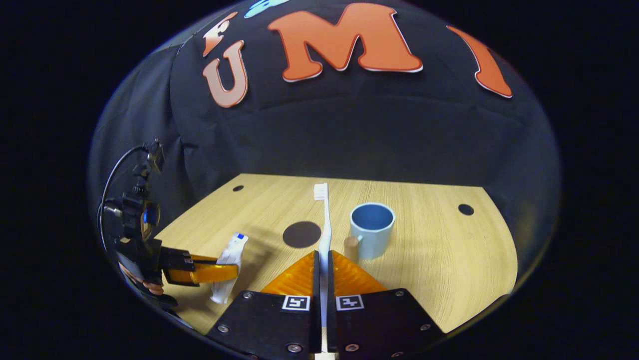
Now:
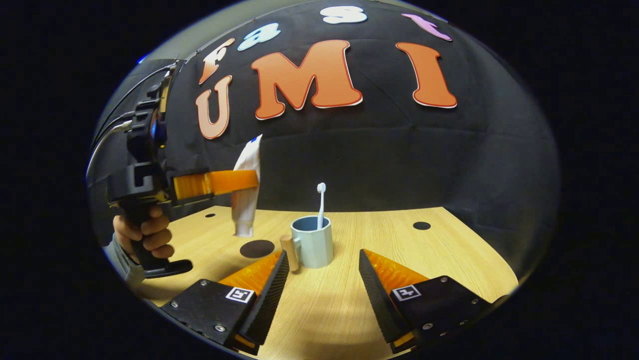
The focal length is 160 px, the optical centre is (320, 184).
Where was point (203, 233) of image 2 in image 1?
[236, 213]
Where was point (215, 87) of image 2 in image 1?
[224, 54]
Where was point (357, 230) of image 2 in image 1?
[404, 207]
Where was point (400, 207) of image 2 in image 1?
[445, 182]
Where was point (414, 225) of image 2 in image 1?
[459, 207]
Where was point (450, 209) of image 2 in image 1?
[489, 192]
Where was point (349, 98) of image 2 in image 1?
[407, 64]
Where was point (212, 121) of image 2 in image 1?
[227, 88]
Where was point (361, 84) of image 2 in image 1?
[420, 52]
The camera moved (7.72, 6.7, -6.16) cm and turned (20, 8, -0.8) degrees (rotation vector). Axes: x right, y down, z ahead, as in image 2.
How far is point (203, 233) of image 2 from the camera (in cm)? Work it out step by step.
Match in image 1: (236, 213)
Lens distortion: too large to triangulate
Depth by eye ≈ 44.1 cm
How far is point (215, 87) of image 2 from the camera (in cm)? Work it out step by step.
Match in image 1: (224, 54)
Lens distortion: too large to triangulate
Depth by eye ≈ 48.5 cm
